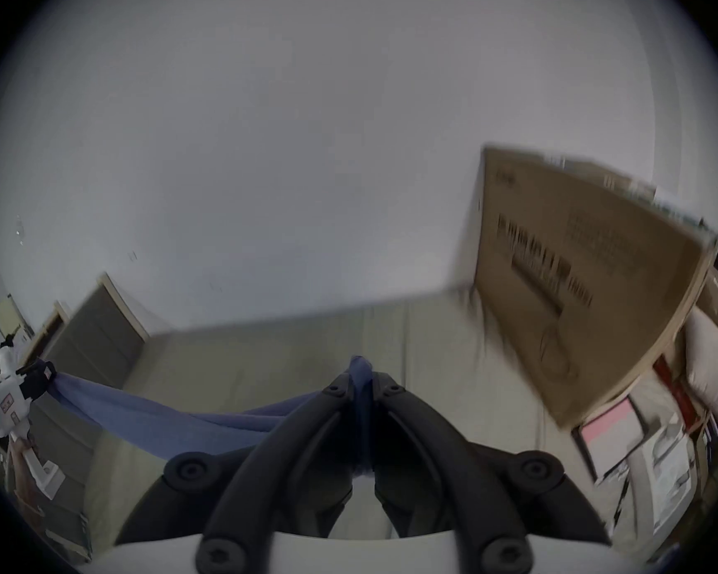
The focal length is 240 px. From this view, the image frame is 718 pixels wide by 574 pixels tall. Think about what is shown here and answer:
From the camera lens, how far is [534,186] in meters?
0.39

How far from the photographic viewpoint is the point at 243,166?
1.716 ft

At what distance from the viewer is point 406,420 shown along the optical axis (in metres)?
0.07

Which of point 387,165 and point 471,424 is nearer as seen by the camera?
point 471,424

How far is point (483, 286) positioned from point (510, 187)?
35.6 centimetres

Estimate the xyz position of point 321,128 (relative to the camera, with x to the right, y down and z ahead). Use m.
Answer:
(-0.094, -0.391, 0.491)

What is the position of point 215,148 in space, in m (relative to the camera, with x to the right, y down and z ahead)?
(-0.384, -0.366, 0.479)

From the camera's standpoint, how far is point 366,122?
49.1cm

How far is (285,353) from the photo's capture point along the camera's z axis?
674 mm

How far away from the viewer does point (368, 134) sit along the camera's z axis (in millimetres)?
511

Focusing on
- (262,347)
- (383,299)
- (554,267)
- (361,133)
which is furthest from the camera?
(383,299)

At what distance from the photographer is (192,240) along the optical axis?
2.047ft

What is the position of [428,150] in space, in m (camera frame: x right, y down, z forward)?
(0.185, -0.363, 0.543)

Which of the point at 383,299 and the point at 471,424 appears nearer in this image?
the point at 471,424

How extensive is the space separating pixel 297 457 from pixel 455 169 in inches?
27.87

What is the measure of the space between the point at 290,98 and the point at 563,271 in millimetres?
725

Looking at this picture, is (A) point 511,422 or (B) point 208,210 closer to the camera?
(A) point 511,422

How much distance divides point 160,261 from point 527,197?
113.1 centimetres

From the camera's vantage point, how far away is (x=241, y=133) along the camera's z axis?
47.0 cm

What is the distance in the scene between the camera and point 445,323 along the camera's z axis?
679mm

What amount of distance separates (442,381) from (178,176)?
35.89 inches

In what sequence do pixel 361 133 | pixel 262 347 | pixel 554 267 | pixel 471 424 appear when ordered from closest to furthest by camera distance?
pixel 554 267
pixel 471 424
pixel 361 133
pixel 262 347

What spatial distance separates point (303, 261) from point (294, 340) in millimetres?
250
